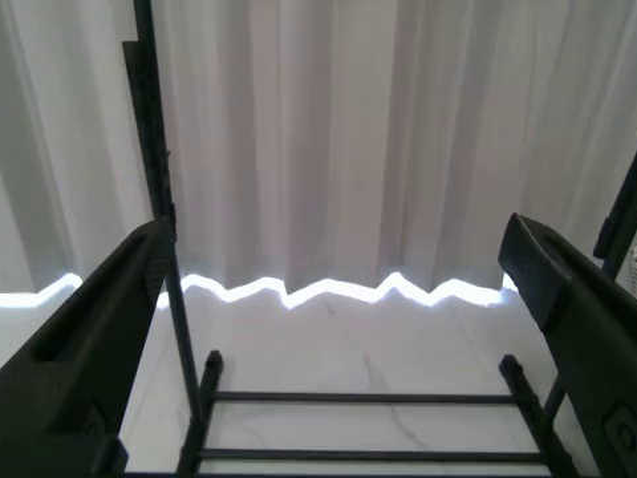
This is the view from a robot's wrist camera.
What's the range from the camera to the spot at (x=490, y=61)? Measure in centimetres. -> 108.5 centimetres.
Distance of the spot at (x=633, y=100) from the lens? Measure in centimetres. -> 113.3 centimetres.
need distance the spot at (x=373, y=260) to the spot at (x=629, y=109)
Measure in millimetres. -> 779 millimetres.
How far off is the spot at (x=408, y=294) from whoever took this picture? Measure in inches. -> 52.3 inches.
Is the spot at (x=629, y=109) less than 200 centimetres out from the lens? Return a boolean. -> True
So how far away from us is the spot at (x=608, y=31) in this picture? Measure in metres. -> 1.057 metres.
